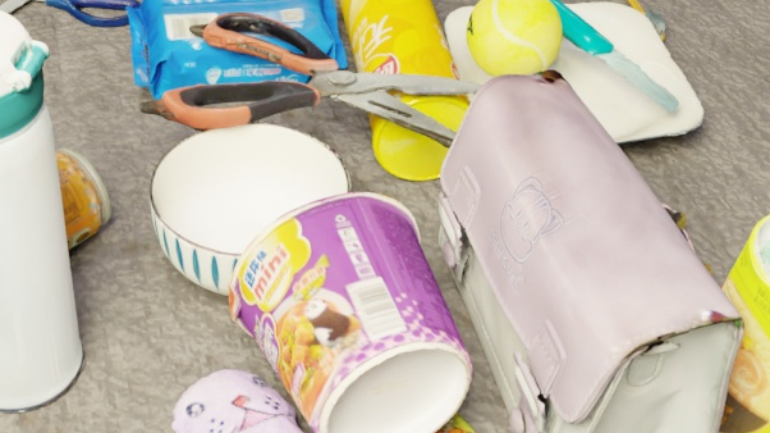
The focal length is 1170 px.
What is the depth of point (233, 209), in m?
0.662
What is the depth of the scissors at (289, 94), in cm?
74.4
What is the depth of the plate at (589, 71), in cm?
84.6
